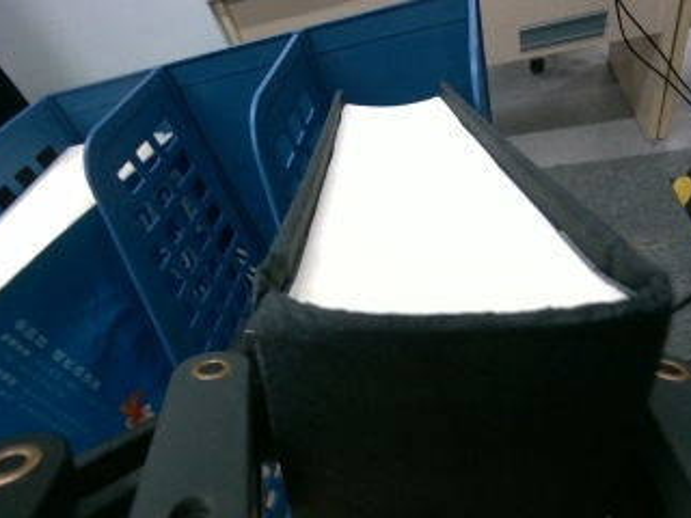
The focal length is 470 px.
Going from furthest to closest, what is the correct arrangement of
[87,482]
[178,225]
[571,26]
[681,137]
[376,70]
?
[681,137], [571,26], [178,225], [376,70], [87,482]

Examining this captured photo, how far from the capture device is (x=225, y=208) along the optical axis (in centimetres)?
29.9

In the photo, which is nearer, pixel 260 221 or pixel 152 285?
pixel 152 285

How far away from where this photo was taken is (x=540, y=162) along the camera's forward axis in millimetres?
1468

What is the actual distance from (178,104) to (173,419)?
23.4 centimetres

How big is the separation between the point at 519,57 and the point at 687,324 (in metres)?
0.81

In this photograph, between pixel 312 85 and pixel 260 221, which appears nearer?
pixel 312 85

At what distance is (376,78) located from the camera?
0.24m

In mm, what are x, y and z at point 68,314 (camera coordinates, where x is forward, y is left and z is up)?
(227, 131, -26)

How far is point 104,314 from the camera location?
24.5 cm

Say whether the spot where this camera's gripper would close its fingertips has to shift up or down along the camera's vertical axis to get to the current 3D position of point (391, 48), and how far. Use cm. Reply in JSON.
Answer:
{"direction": "up", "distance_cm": 10.8}

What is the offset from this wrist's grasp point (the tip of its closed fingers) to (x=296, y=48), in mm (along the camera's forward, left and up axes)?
(106, 36, 104)

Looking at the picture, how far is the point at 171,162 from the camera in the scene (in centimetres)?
25.8

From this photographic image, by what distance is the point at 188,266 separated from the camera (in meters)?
0.27

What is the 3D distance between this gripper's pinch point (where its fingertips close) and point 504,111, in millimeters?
1804

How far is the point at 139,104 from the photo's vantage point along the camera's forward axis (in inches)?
9.34

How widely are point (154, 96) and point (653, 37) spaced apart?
1400 mm

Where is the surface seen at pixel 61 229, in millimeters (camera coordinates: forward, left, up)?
(218, 129, 13)

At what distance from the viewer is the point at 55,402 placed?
223mm

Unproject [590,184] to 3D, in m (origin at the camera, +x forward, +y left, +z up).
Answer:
(1.336, -0.719, 0.219)

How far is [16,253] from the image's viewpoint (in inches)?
8.45

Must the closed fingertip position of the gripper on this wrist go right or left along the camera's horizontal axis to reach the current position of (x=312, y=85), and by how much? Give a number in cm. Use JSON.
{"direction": "left", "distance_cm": 3.0}

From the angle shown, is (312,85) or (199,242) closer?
(312,85)

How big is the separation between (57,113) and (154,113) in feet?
0.27

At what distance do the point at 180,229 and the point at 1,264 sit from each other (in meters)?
0.08

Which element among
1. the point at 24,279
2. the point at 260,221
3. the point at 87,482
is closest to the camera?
the point at 87,482

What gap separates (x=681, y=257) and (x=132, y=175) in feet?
4.07
